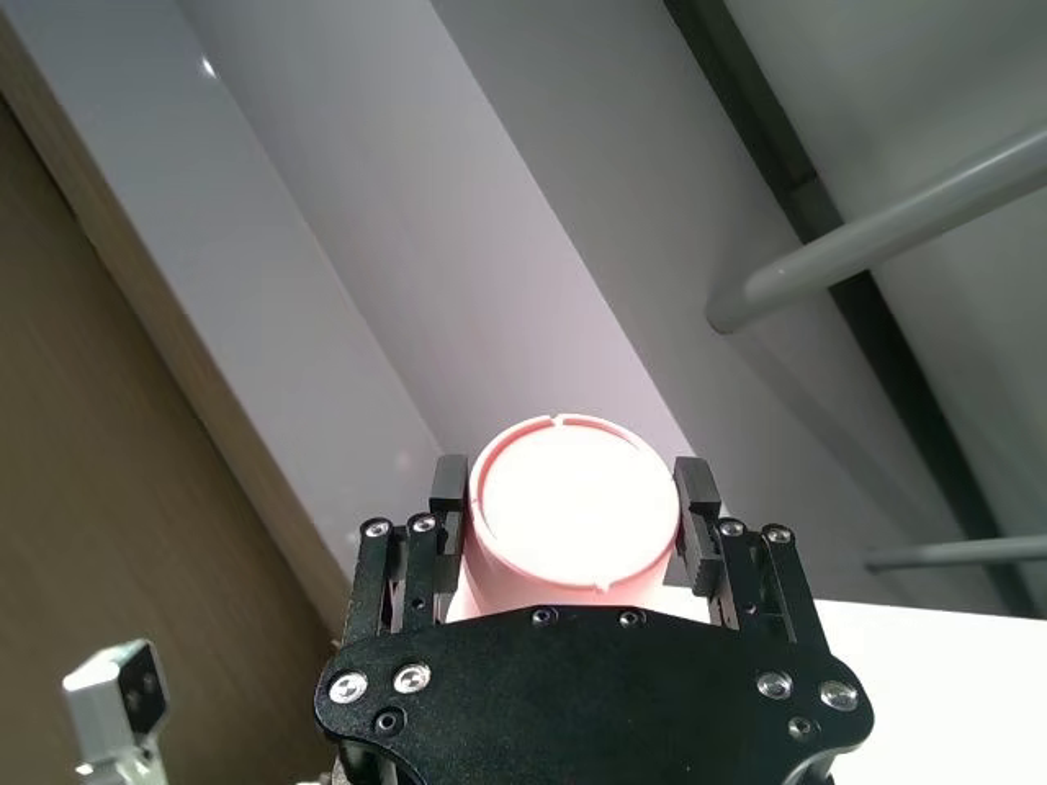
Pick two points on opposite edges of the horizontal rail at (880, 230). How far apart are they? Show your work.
Physical size ≈ 4.2 cm
Endpoints: (872, 214), (893, 255)
Size in pixels = sqrt((893 - 872)^2 + (255 - 214)^2) = 46 px
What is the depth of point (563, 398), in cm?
77.5
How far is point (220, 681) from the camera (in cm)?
92.2
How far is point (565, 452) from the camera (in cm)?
17.1
